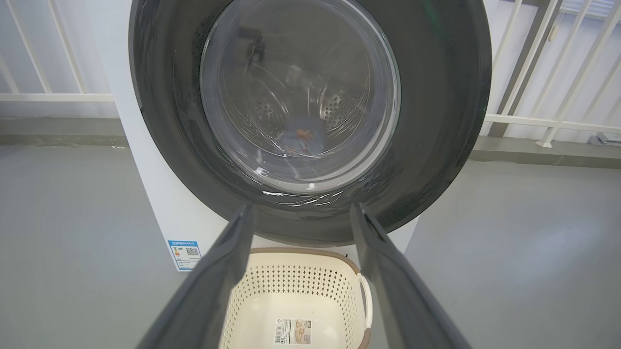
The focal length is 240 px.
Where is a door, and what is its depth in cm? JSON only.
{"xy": [302, 207], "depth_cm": 41.0}
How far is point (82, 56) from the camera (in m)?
0.847
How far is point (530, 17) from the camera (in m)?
0.971
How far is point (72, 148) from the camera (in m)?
1.000
